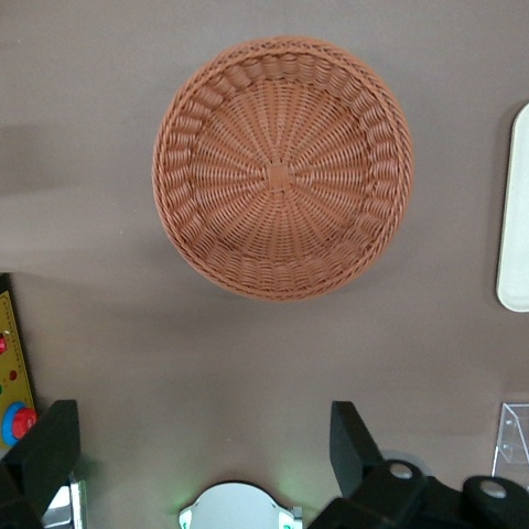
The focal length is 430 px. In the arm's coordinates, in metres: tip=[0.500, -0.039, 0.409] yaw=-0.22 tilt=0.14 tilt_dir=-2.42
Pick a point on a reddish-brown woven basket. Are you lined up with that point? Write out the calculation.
Reddish-brown woven basket: pixel (284, 157)
Spot straight below the gripper: (253, 225)
Error right in the image ≈ 0.039 m
Error up in the image ≈ 0.084 m
Image right, in the arm's axes = (cos(yaw), sin(yaw)) = (cos(-0.22), sin(-0.22)) = (0.976, -0.218)
Image up, in the arm's axes = (-sin(yaw), cos(yaw)) = (0.218, 0.976)
Move = error right * image right + error up * image up = 0.039 * (0.976, -0.218) + 0.084 * (0.218, 0.976) = (0.056, 0.073) m
Goal = tip + move = (0.500, -0.039) + (0.056, 0.073) = (0.556, 0.034) m
Length of the move = sqrt(0.056^2 + 0.073^2) = 0.092 m
Lined up (within 0.02 m)? 0.092 >= 0.02, so no
